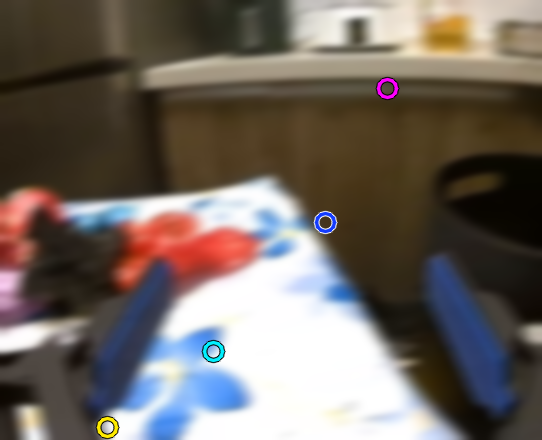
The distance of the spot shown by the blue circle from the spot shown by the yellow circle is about 0.81 m.
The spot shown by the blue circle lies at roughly 0.95 m from the camera.
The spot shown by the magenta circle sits 0.76 m from the camera.
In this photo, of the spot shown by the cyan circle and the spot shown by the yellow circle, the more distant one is the spot shown by the cyan circle.
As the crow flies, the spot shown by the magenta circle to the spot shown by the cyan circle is 0.70 m.
